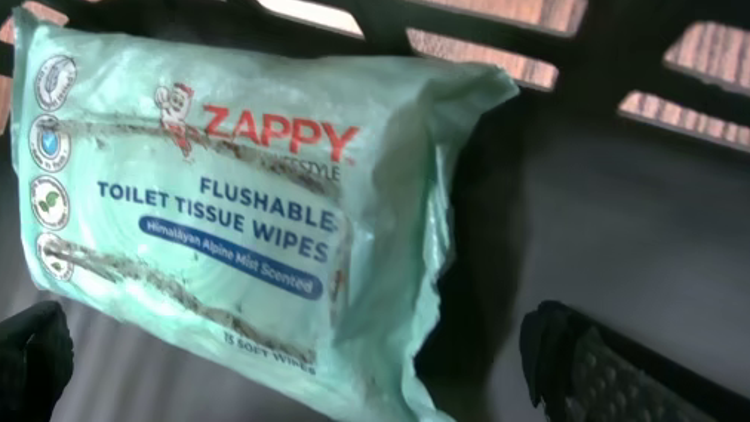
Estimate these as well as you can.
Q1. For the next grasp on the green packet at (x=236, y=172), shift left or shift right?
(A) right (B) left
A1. (B) left

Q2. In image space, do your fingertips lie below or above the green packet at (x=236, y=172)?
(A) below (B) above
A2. (A) below

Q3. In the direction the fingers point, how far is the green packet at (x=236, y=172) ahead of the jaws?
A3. 19 millimetres

